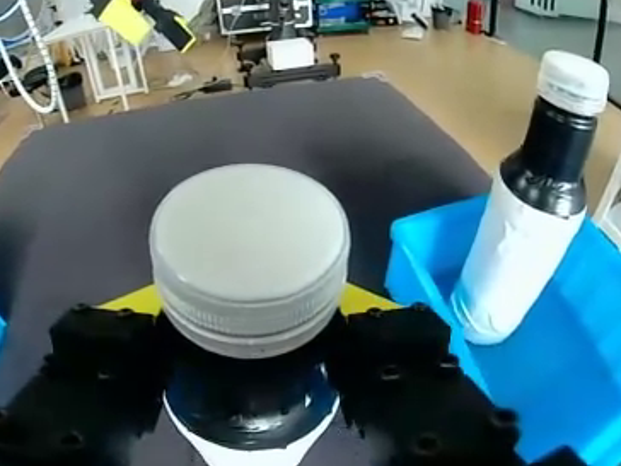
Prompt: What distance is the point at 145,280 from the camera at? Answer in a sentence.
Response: Its depth is about 299 mm.

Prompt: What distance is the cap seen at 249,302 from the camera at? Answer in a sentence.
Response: Its depth is about 67 mm.

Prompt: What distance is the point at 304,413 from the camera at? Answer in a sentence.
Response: Its depth is about 99 mm.

